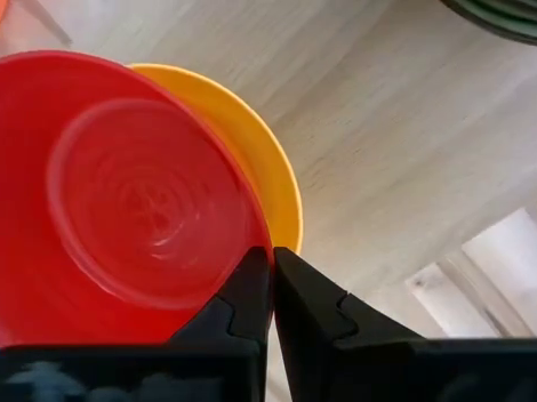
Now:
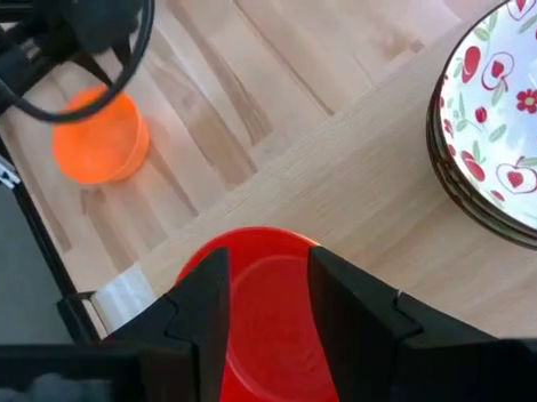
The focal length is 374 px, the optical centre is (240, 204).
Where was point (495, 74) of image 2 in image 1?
out of view
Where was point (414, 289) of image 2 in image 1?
[357, 132]
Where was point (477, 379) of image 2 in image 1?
on the gripper
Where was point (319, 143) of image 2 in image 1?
out of view
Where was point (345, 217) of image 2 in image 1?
[260, 37]
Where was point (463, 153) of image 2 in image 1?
out of view
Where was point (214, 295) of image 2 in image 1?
on the gripper
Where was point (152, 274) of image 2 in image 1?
hidden
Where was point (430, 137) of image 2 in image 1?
out of view
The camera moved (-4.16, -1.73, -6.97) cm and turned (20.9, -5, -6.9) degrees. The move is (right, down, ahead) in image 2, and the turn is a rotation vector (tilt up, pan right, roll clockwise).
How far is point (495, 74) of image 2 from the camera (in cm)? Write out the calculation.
In image 1: out of view, so can't triangulate
Depth: about 19.4 cm
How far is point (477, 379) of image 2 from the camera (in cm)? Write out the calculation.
In image 1: it moves with the camera, so can't triangulate
Depth: about 4.3 cm
